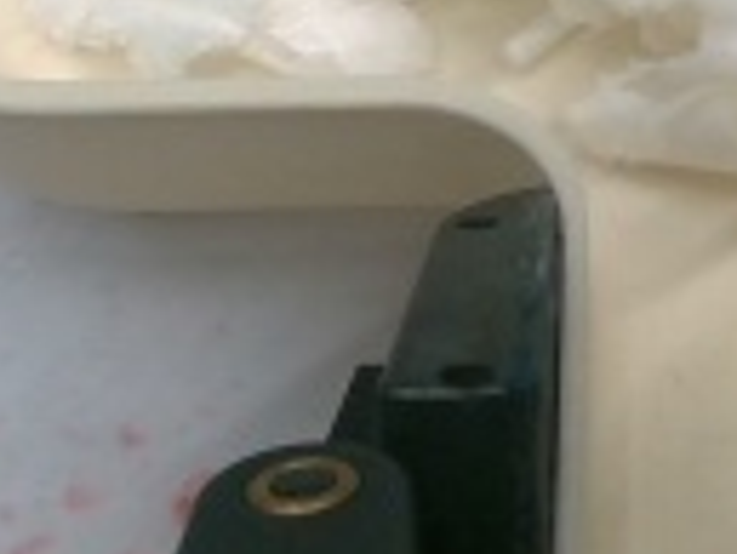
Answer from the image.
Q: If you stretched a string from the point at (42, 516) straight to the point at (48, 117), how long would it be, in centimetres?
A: 5.3
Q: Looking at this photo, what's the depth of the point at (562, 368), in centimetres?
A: 9.0
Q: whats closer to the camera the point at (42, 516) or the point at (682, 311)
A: point at (682, 311)
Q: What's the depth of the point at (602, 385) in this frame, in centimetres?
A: 9.9
